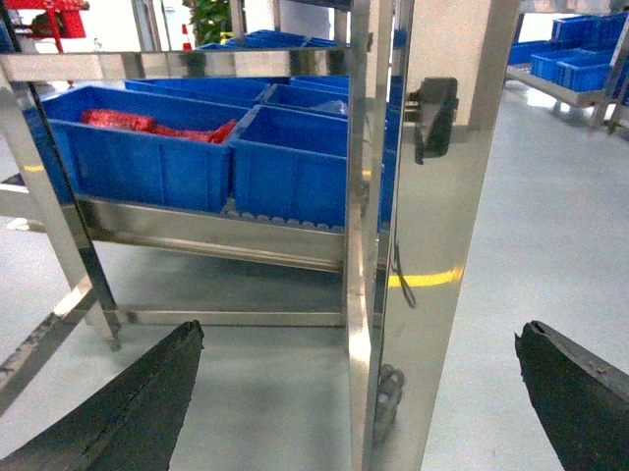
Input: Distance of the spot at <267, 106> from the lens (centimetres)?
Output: 111.2
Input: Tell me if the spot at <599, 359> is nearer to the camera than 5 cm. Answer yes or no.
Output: No
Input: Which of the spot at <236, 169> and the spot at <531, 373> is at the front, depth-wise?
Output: spot at <531, 373>
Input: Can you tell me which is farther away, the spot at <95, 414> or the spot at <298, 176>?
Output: spot at <298, 176>
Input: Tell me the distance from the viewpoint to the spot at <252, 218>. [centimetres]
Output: 89.9
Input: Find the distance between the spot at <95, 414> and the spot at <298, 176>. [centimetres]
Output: 82.0
